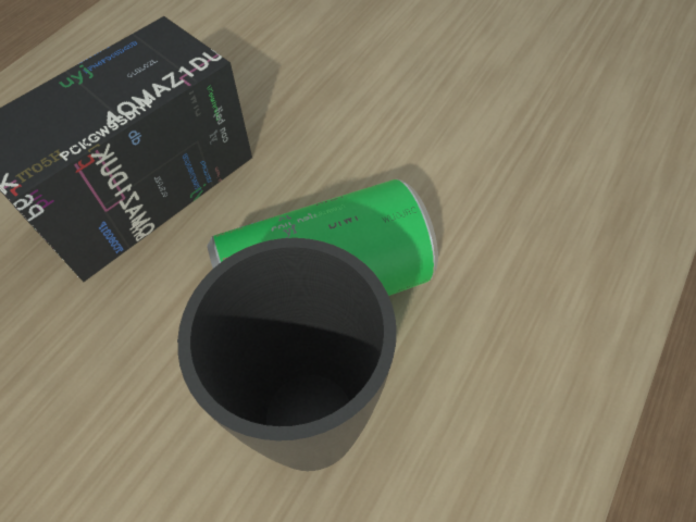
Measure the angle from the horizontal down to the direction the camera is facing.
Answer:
about 59°
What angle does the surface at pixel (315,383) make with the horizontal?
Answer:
about 0°
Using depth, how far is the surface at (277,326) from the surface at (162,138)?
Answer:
about 146 millimetres
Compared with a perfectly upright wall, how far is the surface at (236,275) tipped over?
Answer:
about 2°
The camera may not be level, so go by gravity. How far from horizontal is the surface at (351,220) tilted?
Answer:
about 2°
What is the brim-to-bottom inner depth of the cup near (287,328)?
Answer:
about 120 millimetres
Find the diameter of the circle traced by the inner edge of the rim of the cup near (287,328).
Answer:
about 70 millimetres
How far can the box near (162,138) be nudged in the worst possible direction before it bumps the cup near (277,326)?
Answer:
about 133 millimetres
